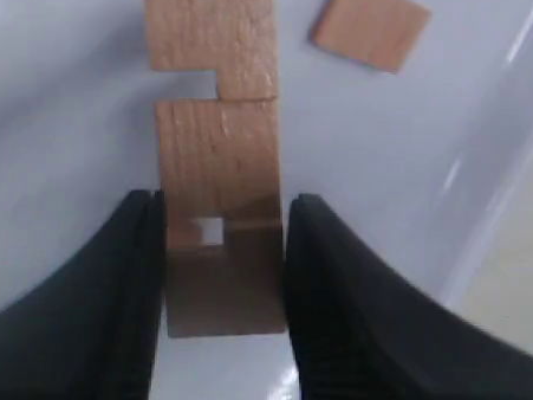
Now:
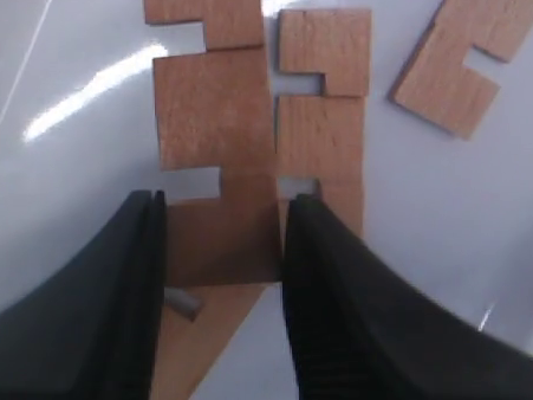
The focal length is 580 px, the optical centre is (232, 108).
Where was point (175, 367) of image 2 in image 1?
hidden
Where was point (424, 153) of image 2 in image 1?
[353, 93]
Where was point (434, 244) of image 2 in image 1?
[365, 181]
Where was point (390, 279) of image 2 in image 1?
on the gripper
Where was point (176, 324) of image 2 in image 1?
hidden
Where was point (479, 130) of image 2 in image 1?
[410, 62]
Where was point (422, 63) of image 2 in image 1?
out of view
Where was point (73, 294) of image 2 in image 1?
on the gripper
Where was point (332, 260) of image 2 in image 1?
on the gripper
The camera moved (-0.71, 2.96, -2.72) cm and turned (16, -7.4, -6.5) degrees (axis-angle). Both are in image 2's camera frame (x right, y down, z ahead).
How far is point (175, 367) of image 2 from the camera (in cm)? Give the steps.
Same point in image 1: hidden, so can't triangulate
Estimated depth: about 17.5 cm
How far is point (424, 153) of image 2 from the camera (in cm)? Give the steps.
Same point in image 1: (353, 93)
Lens distortion: small
Corrected for the turn = (353, 93) rotated by (-16, 7.4, 6.5) degrees = (432, 280)
Parallax in y = 280 - 153 = 127 px
Pixels from centre = 280 - 108 = 172 px
Depth = (focal length * move down - pixels from centre * move ahead) / parallax = (580 * 2.96 - 172 * (-2.72)) / 127 = (1716.8 - (-467.84)) / 127 = 2184.64 / 127 = 17.2 cm
